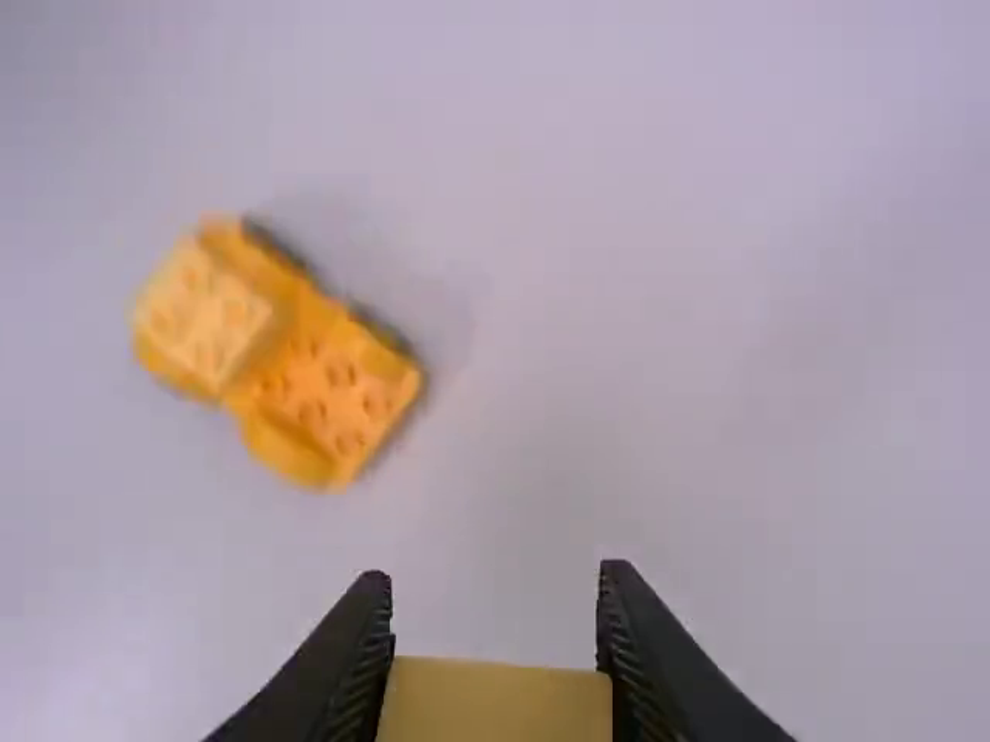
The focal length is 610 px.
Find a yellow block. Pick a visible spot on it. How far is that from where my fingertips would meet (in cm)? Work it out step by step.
Where the fingertips would meet: at (501, 600), depth: about 9.5 cm
Yellow block: at (438, 699), depth: about 7.7 cm
Ahead = object depth - fingertip depth = 7.7 - 9.5 = -1.8 cm
Right of the fingertips: about -0.8 cm
Down from the fingertips: about 0.6 cm
Total distance = sqrt(ahead^2 + right^2 + down^2) = sqrt((-1.8)^2 + (-0.8)^2 + 0.6^2) = 2.1 cm
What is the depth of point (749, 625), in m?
0.212
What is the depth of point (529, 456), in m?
0.218
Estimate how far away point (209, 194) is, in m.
0.227
